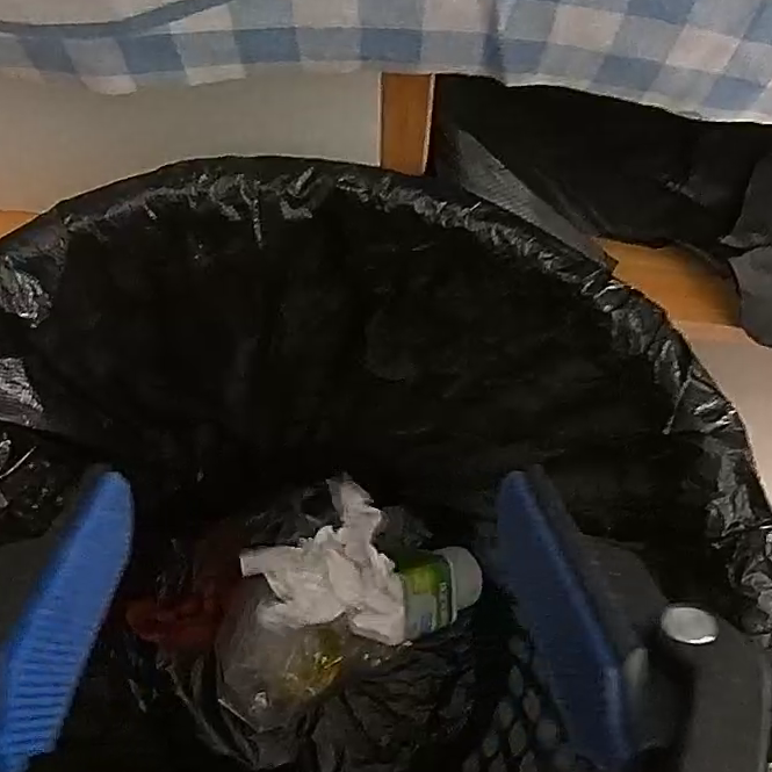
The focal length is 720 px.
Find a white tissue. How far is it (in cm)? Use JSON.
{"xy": [333, 575], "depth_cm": 32.4}
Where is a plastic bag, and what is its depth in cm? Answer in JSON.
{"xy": [230, 334], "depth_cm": 25.8}
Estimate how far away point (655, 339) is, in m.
0.175
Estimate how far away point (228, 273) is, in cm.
22.9
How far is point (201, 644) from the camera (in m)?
0.355
